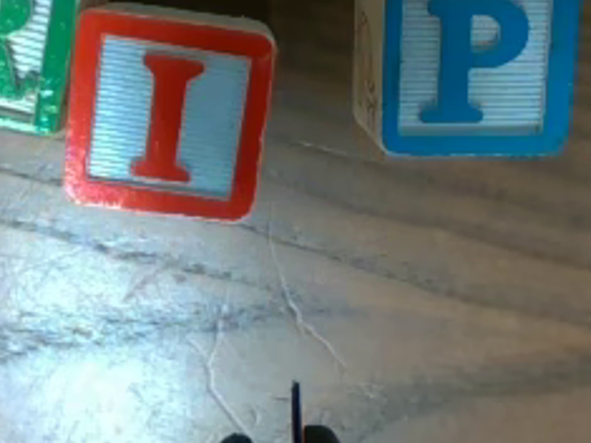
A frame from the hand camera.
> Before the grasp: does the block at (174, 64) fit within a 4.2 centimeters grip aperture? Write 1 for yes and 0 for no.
1
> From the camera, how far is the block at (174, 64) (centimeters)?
I'd say 12.3 centimeters.
